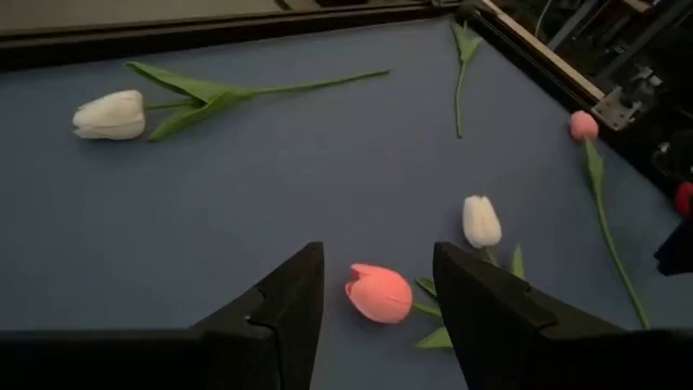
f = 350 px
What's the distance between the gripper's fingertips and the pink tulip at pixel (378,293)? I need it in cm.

12.3

